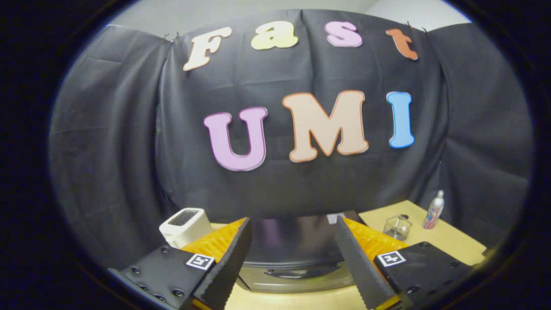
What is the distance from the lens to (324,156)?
671 millimetres

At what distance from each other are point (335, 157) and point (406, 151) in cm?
39.8

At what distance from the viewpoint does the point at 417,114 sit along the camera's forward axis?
0.608 m

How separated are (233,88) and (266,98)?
16.8 centimetres

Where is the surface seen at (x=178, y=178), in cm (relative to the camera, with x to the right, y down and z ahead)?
(-50.7, 13.9, 75.2)

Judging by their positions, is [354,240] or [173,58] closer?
[354,240]

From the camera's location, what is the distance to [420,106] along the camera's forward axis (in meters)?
0.600

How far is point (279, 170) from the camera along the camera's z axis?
0.695 m

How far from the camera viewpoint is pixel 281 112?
2.167 feet

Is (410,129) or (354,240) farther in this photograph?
(410,129)

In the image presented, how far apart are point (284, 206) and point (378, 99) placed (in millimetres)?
720

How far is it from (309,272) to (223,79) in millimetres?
913

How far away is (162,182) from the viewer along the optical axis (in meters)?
0.765

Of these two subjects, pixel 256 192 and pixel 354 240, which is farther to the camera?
pixel 256 192

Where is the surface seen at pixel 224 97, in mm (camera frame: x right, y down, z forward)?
(-236, -294, 682)

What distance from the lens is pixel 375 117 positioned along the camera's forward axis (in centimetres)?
63.0

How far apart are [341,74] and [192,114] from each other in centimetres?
72.3

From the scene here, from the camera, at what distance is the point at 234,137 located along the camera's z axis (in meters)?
0.697

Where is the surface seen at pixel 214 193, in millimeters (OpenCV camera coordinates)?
(-297, 213, 745)

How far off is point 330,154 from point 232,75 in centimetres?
60.2

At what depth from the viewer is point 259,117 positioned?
0.665 metres
